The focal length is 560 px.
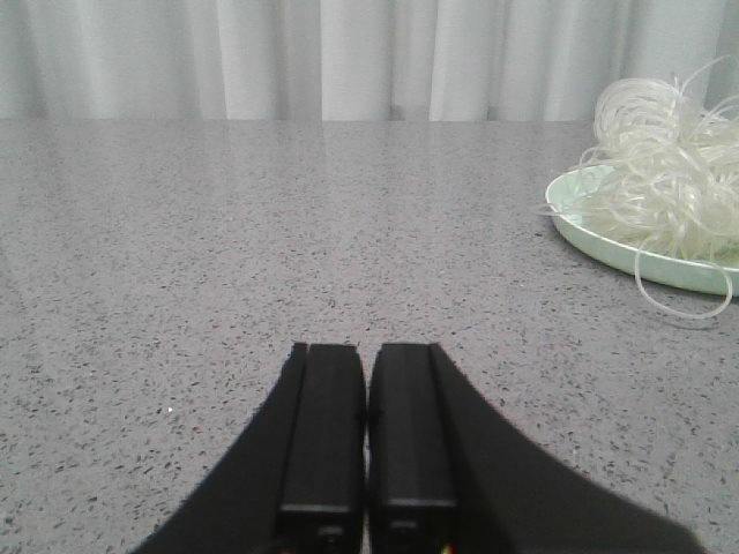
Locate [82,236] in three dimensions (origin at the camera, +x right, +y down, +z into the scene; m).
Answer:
(-0.191, -0.010, 0.379)

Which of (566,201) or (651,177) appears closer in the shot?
(651,177)

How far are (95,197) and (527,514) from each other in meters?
0.45

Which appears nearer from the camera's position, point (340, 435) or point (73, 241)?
point (340, 435)

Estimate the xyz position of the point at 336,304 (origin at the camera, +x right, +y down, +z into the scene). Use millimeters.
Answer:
(-18, 28, 295)

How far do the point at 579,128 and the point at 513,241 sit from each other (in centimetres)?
33.7

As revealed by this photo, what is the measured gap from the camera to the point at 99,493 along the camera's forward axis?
0.614 feet

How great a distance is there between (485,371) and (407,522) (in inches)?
6.84

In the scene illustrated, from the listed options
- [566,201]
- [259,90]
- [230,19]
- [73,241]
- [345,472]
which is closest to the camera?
[345,472]

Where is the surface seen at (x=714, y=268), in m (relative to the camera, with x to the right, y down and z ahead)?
(0.171, 0.008, 0.284)

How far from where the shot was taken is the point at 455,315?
0.28 m

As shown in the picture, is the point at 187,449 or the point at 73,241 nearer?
the point at 187,449

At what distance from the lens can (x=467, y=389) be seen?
0.10 metres

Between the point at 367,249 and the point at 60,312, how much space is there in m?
0.17

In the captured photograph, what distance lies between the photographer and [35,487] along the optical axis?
7.46 inches

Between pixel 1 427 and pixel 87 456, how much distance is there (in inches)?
1.65

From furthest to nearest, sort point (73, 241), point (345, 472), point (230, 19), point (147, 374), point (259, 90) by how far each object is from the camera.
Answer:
point (259, 90)
point (230, 19)
point (73, 241)
point (147, 374)
point (345, 472)

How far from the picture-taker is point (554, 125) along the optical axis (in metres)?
0.65

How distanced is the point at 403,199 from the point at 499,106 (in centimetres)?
34.1

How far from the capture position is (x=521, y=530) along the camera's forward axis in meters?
0.06

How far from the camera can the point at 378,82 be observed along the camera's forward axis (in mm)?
691

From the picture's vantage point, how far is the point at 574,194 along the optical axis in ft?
1.37

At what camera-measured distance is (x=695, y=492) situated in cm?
18.5
